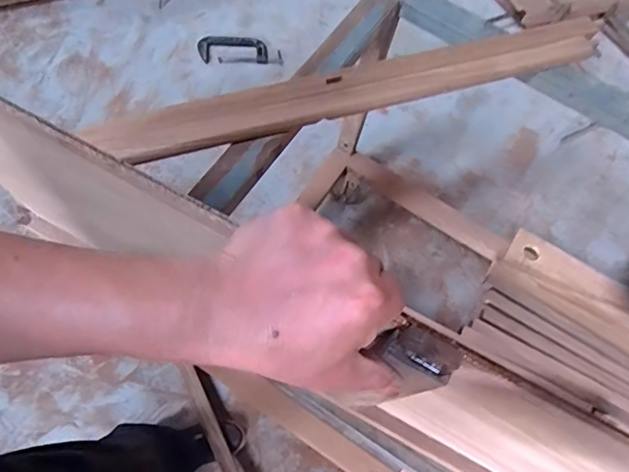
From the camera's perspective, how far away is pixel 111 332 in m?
0.232

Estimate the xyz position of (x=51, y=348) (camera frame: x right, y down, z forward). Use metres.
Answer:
(-0.127, 0.055, 0.231)

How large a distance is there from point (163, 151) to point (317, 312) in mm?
485

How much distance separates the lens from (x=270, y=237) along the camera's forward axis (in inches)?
9.81

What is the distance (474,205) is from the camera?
4.933ft

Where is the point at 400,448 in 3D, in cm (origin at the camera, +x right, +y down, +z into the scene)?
(9.8, 24.2, 54.4)

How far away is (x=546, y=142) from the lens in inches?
64.55

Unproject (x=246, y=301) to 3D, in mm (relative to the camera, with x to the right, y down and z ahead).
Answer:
(-34, 33, 238)

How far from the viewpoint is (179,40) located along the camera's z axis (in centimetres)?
167.7

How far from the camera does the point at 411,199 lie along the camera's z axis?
133.2cm

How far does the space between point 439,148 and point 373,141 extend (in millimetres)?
253

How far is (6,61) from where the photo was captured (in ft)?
4.866

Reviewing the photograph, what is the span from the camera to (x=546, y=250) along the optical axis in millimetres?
1241

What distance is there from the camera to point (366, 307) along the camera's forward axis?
239mm

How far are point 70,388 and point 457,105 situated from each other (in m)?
1.474

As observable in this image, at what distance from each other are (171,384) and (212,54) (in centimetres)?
110.5

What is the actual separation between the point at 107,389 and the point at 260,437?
1.305 ft

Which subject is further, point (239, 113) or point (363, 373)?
point (239, 113)

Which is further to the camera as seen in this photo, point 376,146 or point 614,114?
point 376,146

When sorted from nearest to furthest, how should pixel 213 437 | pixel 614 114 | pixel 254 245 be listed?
pixel 254 245 → pixel 614 114 → pixel 213 437

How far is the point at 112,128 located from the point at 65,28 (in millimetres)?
1287

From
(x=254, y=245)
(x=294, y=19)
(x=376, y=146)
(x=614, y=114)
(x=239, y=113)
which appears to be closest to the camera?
(x=254, y=245)

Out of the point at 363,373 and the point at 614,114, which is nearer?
the point at 363,373
